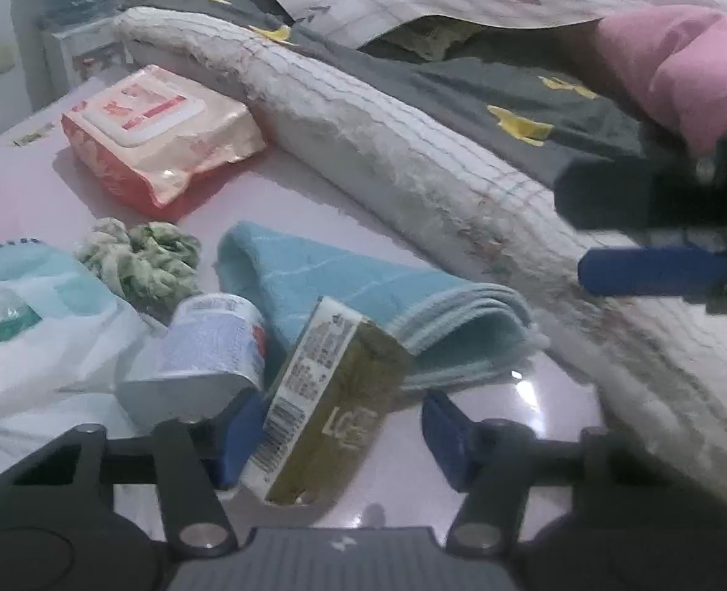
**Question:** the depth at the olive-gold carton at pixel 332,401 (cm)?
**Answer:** roughly 14.3 cm

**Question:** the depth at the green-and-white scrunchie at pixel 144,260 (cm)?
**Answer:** roughly 23.5 cm

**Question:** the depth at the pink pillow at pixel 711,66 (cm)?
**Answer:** roughly 31.1 cm

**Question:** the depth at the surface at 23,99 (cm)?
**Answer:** roughly 125.5 cm

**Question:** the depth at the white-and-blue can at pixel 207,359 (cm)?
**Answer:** roughly 17.6 cm

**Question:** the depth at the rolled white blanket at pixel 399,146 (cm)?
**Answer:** roughly 27.9 cm

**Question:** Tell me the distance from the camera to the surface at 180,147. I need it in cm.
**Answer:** roughly 30.1 cm

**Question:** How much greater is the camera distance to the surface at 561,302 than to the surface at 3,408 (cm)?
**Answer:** roughly 12.4 cm

